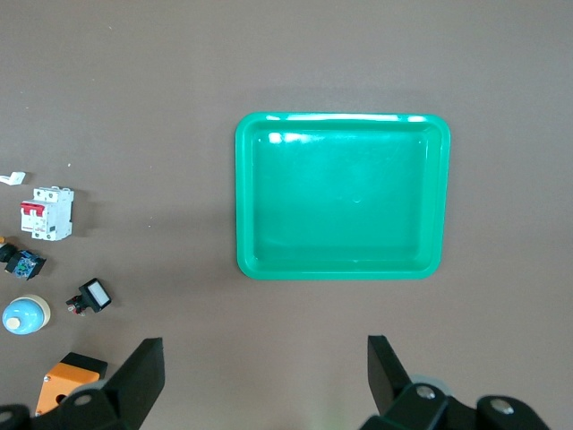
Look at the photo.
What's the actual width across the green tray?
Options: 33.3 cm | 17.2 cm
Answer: 33.3 cm
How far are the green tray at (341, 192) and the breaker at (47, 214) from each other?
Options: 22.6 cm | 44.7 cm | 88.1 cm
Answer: 44.7 cm
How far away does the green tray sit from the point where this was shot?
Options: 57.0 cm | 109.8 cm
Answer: 57.0 cm
